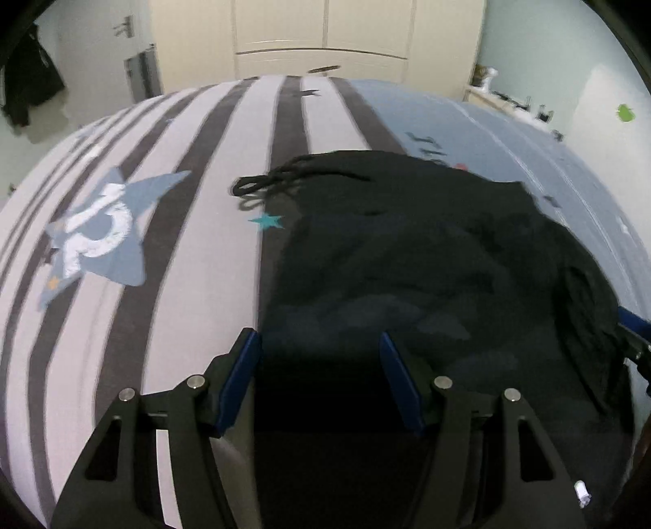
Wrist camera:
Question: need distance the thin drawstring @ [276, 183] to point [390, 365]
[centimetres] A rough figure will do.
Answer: 15

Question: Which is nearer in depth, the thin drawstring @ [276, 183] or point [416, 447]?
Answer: point [416, 447]

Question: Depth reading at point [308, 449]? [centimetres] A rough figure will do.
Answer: 8

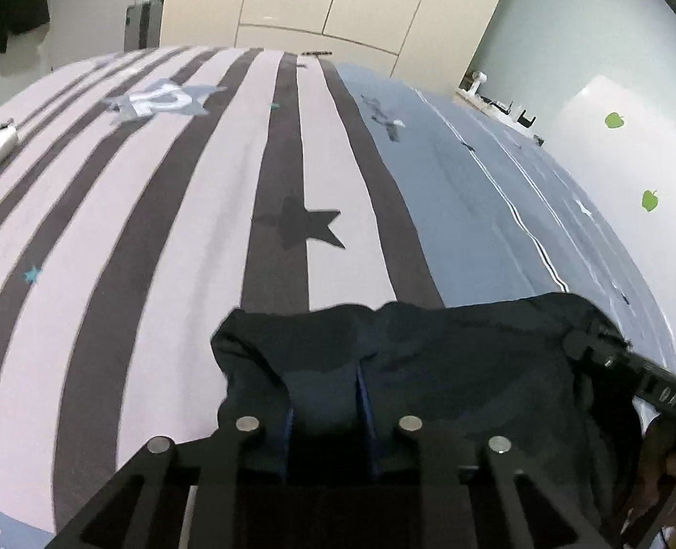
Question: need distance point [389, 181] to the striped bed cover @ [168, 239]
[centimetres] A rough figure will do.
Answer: 22

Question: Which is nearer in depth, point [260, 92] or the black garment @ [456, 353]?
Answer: black garment @ [456, 353]

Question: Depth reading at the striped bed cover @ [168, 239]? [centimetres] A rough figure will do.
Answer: 18

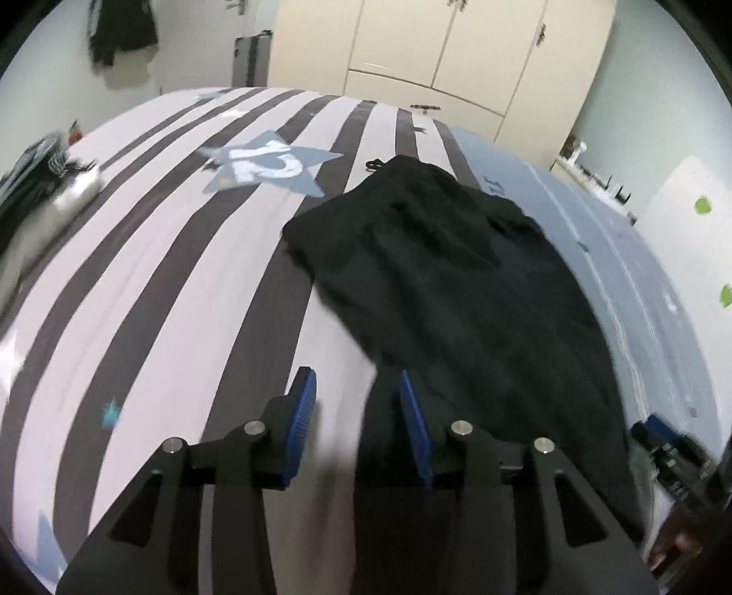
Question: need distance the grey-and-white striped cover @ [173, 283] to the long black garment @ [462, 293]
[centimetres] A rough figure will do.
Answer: 19

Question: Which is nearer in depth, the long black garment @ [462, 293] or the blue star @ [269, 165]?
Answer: long black garment

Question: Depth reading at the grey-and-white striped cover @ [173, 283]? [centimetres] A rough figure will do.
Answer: 15

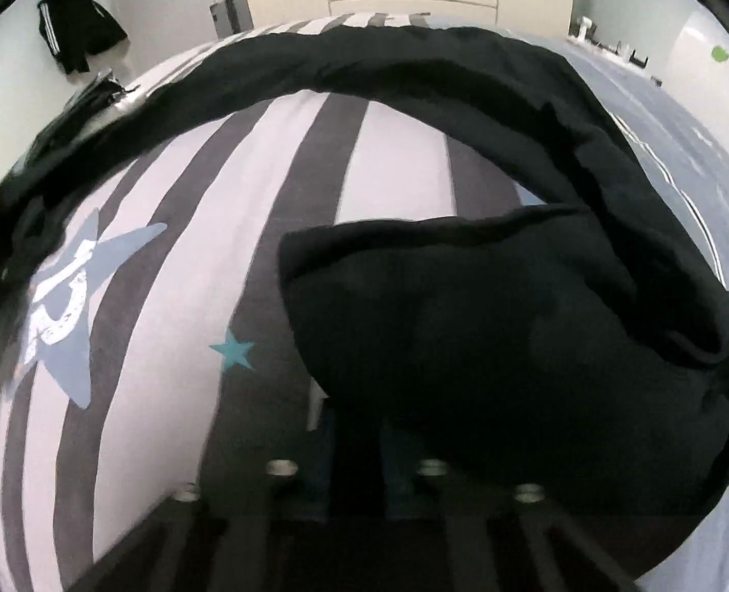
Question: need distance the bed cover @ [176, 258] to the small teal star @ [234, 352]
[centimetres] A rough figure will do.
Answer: 8

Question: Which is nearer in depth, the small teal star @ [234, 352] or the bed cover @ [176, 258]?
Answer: small teal star

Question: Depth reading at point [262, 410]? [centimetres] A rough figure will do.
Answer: 11

